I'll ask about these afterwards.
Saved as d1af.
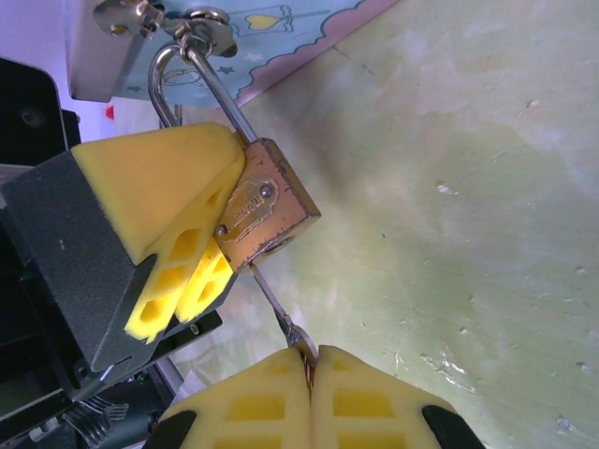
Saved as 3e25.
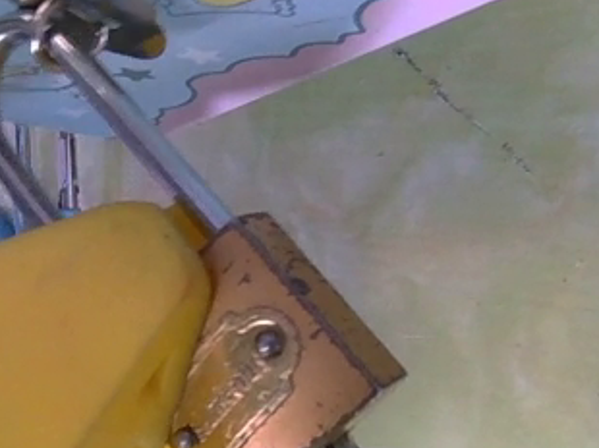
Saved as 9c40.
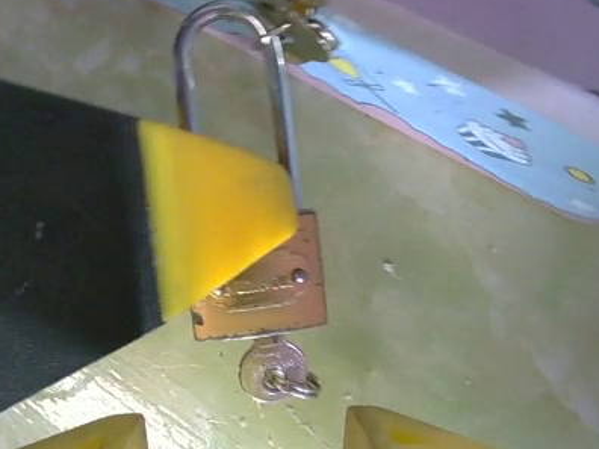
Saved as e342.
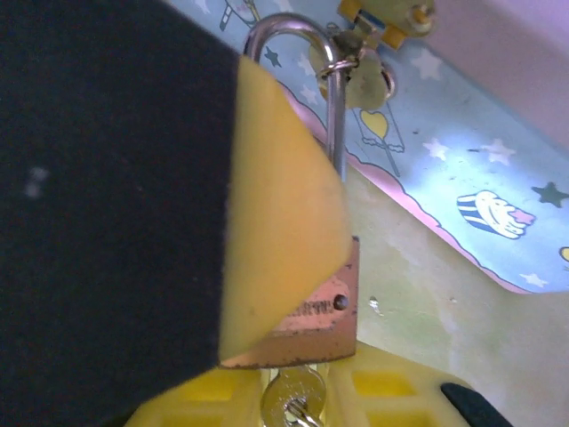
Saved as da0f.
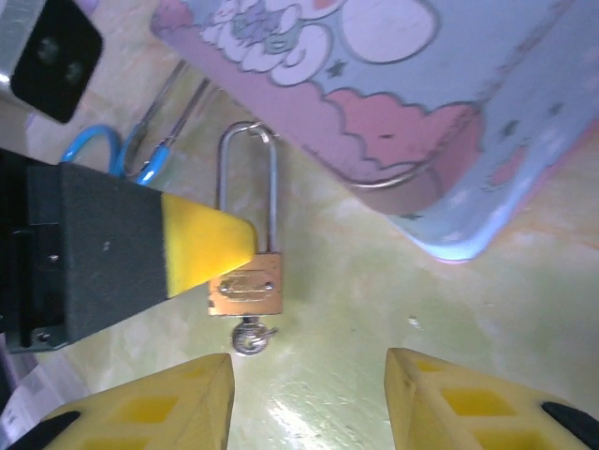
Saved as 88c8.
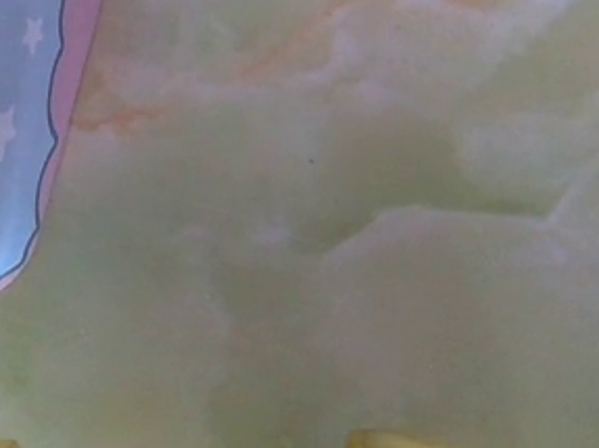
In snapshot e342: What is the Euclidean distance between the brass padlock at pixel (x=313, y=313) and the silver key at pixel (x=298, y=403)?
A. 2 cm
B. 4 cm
A.
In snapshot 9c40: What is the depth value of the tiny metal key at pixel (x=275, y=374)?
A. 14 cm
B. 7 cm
A.
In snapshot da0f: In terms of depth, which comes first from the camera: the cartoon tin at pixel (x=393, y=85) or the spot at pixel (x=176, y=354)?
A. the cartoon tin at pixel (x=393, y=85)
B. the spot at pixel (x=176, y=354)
A.
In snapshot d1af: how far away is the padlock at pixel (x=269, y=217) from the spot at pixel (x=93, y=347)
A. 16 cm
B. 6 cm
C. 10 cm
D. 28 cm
B.
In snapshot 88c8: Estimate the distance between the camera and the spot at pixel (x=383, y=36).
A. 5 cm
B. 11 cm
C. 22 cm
B.
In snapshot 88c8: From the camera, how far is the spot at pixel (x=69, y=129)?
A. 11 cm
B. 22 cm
A.
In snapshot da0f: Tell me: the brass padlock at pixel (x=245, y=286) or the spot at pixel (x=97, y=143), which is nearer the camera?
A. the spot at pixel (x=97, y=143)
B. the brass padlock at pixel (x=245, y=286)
B.
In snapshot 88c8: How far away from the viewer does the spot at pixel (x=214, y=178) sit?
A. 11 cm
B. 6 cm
A.
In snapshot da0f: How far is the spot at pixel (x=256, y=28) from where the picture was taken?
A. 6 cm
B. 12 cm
B.
